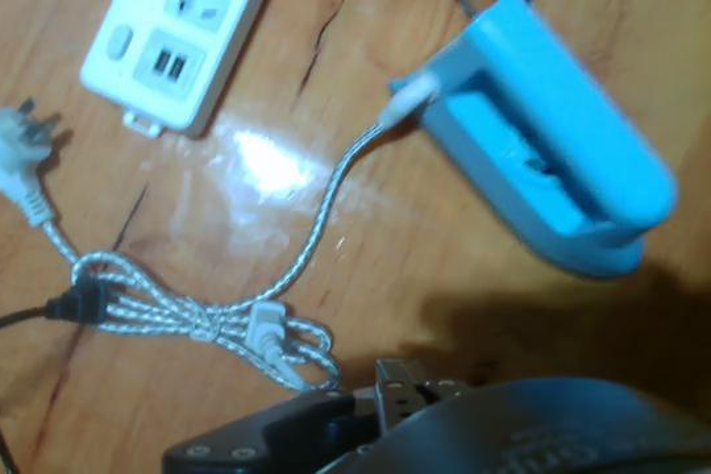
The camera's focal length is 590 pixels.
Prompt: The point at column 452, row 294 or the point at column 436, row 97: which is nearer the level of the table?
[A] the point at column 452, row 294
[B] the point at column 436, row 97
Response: A

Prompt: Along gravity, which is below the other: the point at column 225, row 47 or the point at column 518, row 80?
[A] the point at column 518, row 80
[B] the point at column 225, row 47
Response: B

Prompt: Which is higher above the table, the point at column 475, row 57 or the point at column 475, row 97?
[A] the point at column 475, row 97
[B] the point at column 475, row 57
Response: B

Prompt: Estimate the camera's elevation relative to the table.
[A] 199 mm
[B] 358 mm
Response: B

